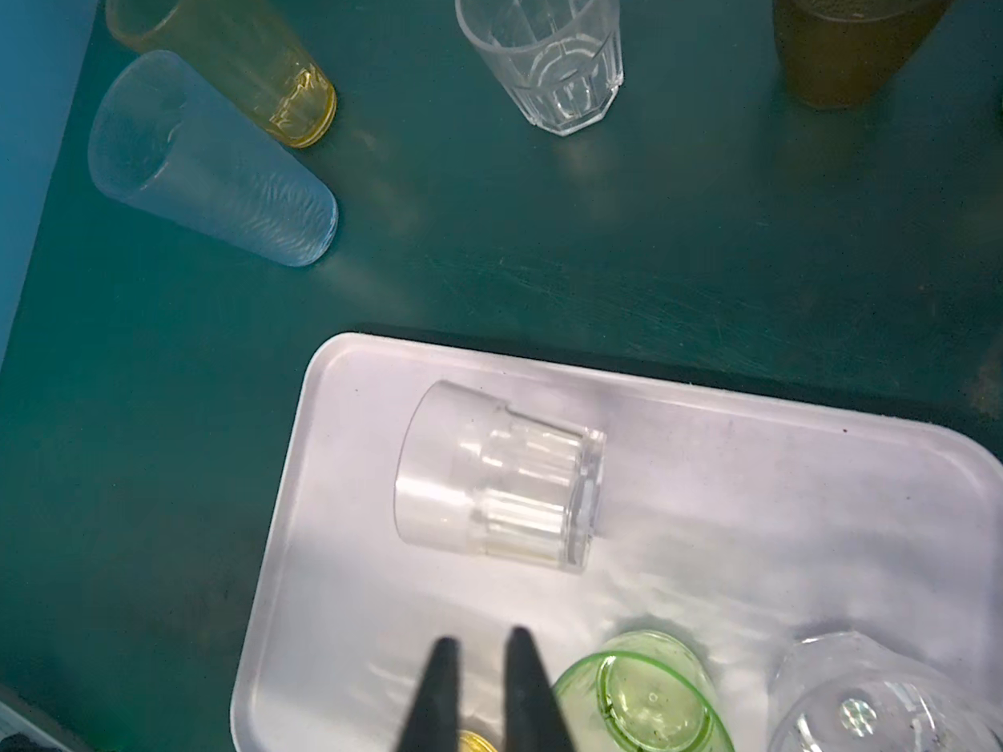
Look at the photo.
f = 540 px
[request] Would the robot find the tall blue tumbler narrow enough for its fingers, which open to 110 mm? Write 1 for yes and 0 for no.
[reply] 1
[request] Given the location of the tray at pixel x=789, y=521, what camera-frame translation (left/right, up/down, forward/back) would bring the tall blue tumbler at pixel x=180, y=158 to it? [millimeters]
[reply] Right 310 mm, then down 175 mm, then back 30 mm.
